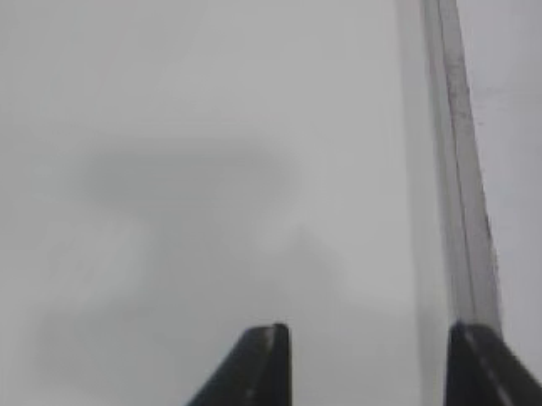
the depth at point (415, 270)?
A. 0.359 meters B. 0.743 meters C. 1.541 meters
A. 0.359 meters
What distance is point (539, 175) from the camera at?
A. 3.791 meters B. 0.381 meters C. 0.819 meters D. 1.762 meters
B. 0.381 meters
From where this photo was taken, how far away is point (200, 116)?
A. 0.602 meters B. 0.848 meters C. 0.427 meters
C. 0.427 meters
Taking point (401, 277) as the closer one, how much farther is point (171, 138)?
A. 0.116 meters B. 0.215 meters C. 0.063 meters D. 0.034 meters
C. 0.063 meters
